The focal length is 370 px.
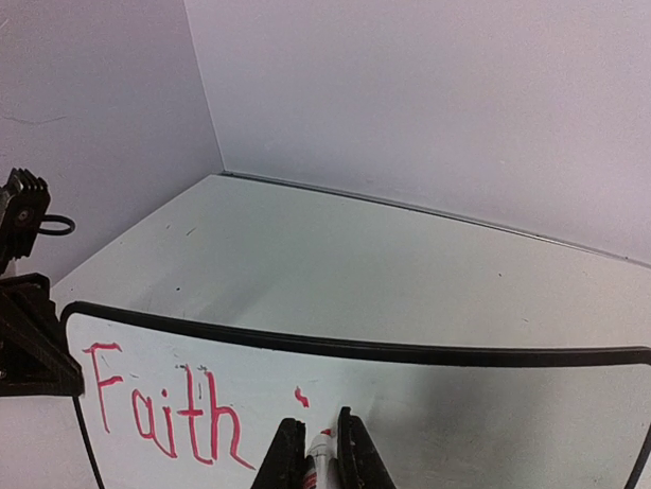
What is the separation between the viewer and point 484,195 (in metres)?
0.521

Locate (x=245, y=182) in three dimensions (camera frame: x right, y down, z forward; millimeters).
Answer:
(-164, -126, 731)

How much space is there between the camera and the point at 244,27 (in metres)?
0.569

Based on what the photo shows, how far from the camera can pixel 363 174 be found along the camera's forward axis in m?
0.624

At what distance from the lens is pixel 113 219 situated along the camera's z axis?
0.616 metres

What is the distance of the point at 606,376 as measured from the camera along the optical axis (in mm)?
99

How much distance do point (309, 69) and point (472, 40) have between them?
27.2 cm

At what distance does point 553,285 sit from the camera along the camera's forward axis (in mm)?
390

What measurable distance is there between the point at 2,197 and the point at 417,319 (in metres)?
0.386

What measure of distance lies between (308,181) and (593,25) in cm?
55.2

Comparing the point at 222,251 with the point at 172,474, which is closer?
the point at 172,474

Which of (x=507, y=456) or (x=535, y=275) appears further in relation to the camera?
(x=535, y=275)

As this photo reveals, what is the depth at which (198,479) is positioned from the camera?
0.482 feet

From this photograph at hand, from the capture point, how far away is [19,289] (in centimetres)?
17.8

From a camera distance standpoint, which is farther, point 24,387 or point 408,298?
point 408,298

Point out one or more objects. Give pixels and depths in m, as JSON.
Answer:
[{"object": "marker", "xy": [319, 466], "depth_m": 0.082}]

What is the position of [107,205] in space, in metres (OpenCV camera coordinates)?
(-0.406, -0.075, 0.598)

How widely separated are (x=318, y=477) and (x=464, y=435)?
6.5 cm
